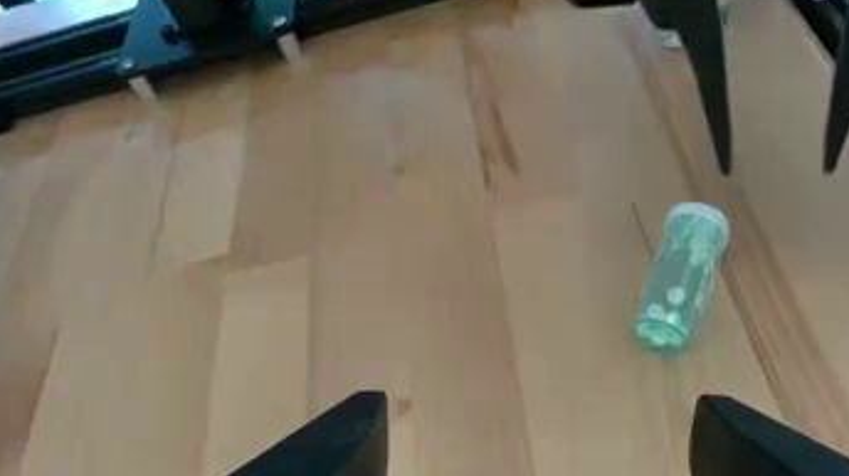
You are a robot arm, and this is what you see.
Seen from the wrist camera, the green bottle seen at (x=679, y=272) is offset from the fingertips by seventy-four millimetres right.
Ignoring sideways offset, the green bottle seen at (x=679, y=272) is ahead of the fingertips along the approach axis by two hundred fifteen millimetres.
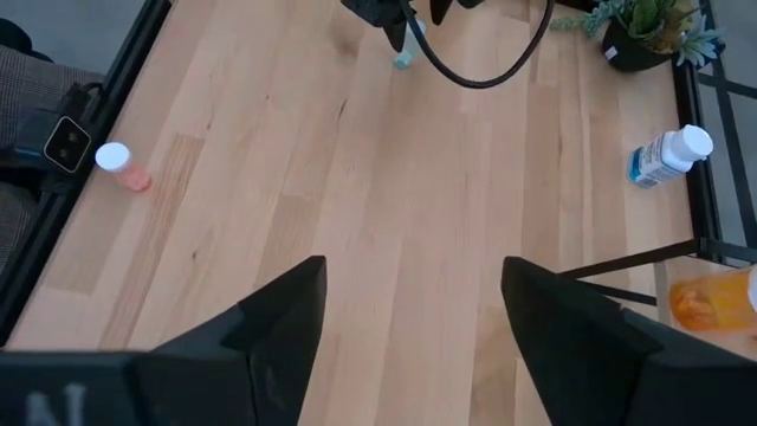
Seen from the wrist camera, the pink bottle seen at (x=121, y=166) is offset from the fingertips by two hundred forty millimetres left.
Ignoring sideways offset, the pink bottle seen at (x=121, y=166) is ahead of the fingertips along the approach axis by two hundred thirty-two millimetres.
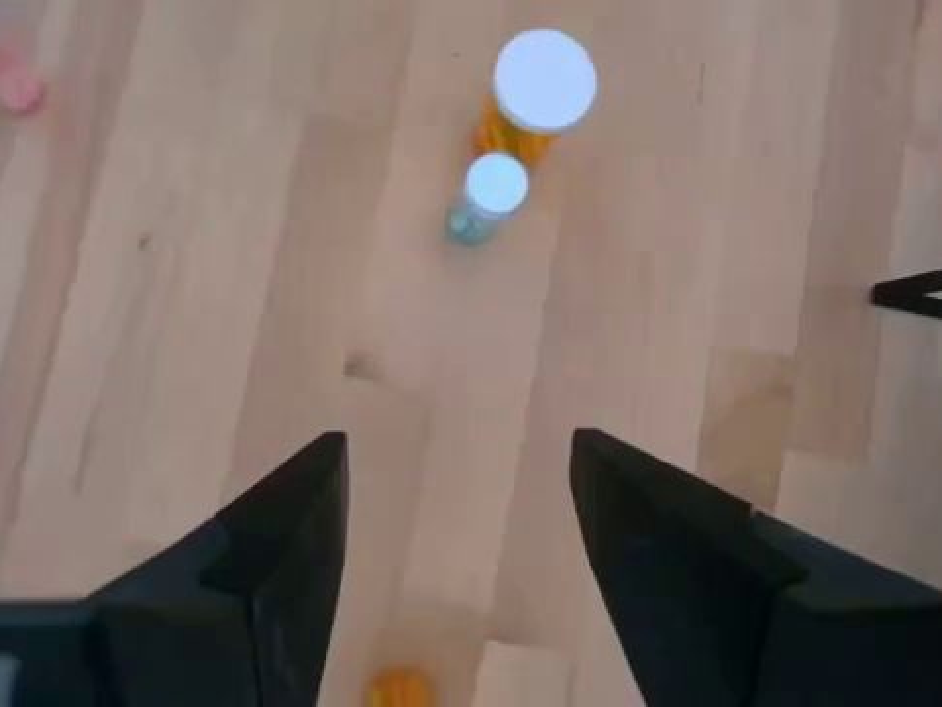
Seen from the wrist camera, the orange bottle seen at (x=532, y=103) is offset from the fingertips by forty-four millimetres right.
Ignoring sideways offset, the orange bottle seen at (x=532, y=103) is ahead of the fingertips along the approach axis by one hundred ninety-five millimetres.
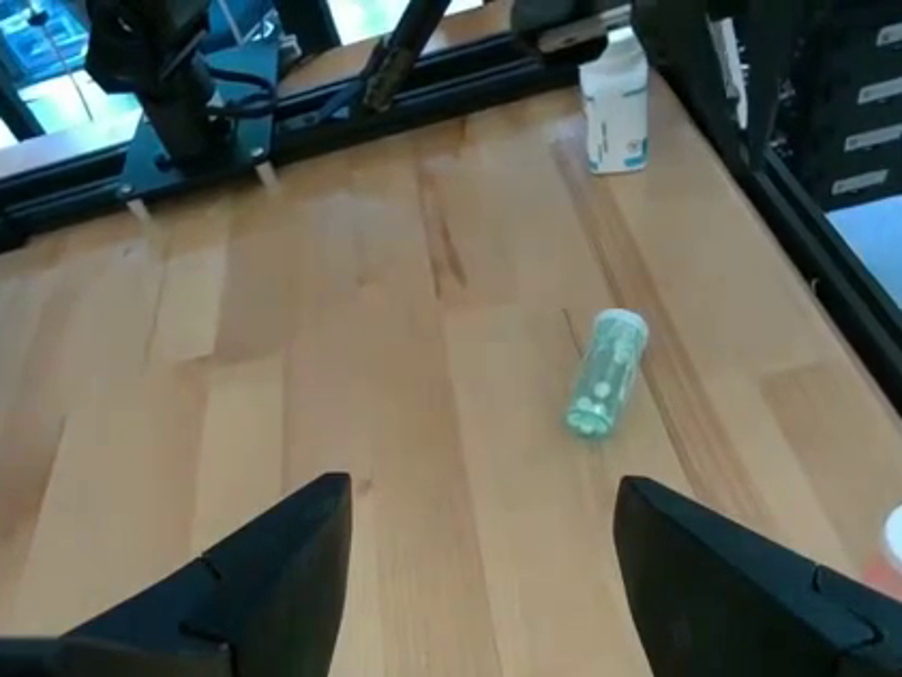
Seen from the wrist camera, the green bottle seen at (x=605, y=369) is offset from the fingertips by seventy-four millimetres right.
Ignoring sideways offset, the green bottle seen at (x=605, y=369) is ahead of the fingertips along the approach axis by two hundred thirteen millimetres.
